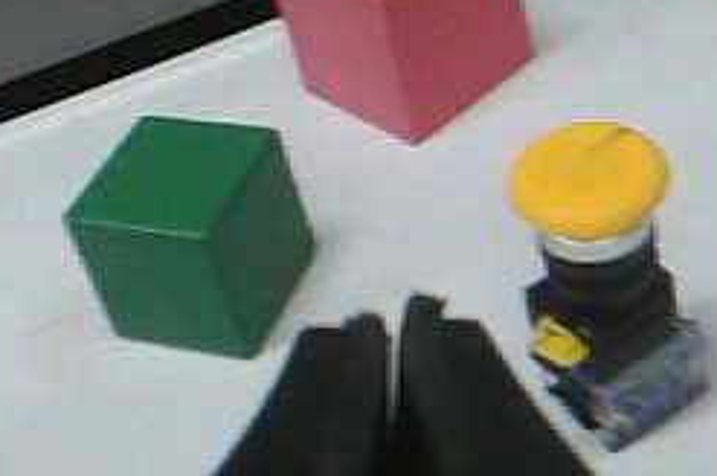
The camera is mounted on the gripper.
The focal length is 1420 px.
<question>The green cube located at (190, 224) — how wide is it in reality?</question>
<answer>3.0 inches</answer>
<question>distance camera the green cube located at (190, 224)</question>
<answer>15.5 inches</answer>
